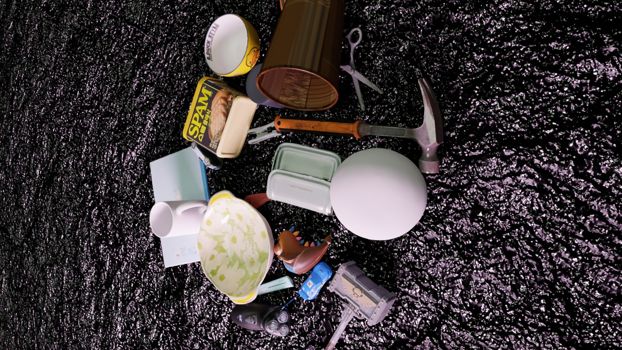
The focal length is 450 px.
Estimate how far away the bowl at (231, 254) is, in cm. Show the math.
Edges: (233, 195), (233, 302)
True size ≈ 21.1 cm
Size in pixels = 302 - 195 = 107 px
Distance from the camera = focal length * true size / size in pixels = 450 * 21.1 / 107 = 88.7 cm
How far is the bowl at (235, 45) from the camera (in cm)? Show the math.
Edges: (232, 13), (232, 76)
True size ≈ 12.3 cm
Size in pixels = 76 - 13 = 63 px
Distance from the camera = focal length * true size / size in pixels = 450 * 12.3 / 63 = 87.9 cm
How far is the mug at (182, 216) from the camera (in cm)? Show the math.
Edges: (149, 218), (203, 215)
True size ≈ 11.2 cm
Size in pixels = sqrt((203 - 149)^2 + (218 - 215)^2) = 54 px
Distance from the camera = focal length * true size / size in pixels = 450 * 11.2 / 54 = 93.3 cm
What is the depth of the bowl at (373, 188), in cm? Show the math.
Edges: (329, 193), (427, 193)
True size ≈ 14.7 cm
Size in pixels = 427 - 329 = 98 px
Distance from the camera = focal length * true size / size in pixels = 450 * 14.7 / 98 = 67.5 cm
